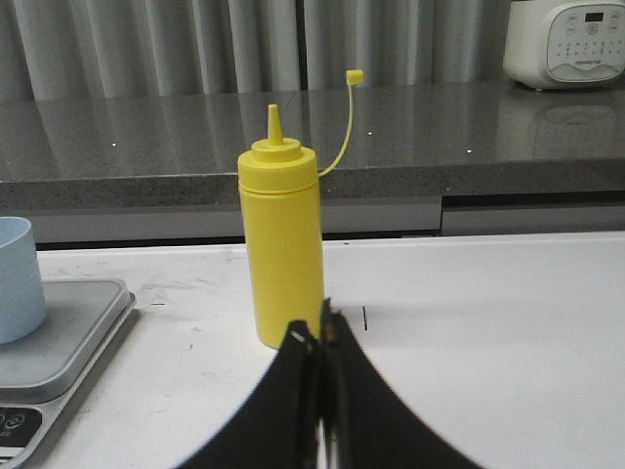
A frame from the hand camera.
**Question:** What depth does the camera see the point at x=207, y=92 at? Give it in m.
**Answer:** about 1.147 meters

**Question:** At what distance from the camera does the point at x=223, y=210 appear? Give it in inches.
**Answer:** about 23.5 inches

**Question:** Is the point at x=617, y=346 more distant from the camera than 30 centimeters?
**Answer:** yes

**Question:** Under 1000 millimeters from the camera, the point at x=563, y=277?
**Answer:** yes

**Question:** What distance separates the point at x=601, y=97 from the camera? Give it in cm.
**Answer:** about 85.4 centimeters

